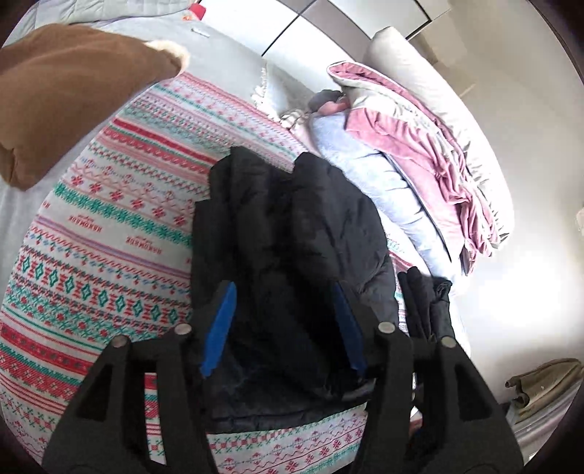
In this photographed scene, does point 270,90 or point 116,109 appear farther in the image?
point 270,90

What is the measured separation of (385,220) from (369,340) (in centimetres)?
67.1

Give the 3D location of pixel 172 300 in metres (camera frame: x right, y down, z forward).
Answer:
(-0.115, 0.070, 0.201)

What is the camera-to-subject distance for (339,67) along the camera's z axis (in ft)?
1.629

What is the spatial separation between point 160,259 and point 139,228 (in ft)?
0.141

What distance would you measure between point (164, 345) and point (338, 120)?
0.595 m

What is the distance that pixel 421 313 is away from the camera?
1.684 feet

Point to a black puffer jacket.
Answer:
(292, 236)

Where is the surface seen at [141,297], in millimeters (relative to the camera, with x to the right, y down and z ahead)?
(-140, 64, 180)

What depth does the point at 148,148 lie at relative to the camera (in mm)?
265

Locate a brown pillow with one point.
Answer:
[66,94]

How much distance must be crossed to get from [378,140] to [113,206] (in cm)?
59.9

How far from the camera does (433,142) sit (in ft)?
1.645

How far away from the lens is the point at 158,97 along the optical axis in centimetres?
32.0

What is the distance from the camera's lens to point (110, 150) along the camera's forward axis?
21.6 cm

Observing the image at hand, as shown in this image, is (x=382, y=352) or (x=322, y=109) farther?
(x=322, y=109)

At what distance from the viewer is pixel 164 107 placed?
0.320 m

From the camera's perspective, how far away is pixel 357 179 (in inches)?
24.39

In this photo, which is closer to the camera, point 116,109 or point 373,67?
point 116,109
